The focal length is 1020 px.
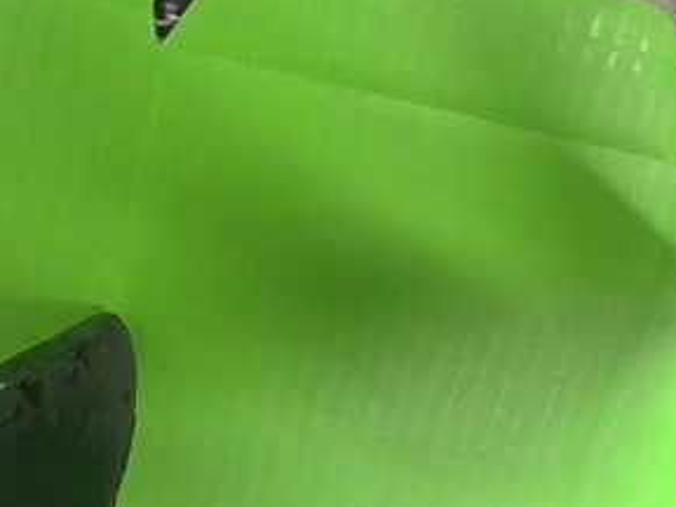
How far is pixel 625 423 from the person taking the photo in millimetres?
168

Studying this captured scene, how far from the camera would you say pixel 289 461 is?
167mm

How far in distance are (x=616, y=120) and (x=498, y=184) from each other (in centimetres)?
2.0

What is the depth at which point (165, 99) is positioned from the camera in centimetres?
14.4

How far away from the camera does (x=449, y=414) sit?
165 millimetres

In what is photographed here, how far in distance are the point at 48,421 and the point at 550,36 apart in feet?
0.274

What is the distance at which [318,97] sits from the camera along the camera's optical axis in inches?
5.69

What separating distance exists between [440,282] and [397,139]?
0.024 meters

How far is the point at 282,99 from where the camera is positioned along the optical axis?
0.474ft

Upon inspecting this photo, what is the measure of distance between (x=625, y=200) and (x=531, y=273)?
0.018 m

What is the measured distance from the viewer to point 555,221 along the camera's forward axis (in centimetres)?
15.3

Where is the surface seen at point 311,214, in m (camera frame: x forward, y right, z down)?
(0.151, -0.004, -0.006)

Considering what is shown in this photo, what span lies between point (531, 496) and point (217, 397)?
0.056 m

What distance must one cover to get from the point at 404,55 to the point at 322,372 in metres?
0.051

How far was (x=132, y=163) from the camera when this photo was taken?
0.147m

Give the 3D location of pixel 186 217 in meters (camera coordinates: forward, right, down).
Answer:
(0.150, -0.021, -0.005)

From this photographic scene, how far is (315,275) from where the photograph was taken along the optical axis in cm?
15.5

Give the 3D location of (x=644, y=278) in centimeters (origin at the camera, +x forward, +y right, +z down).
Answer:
(15.8, 4.9, 0.4)
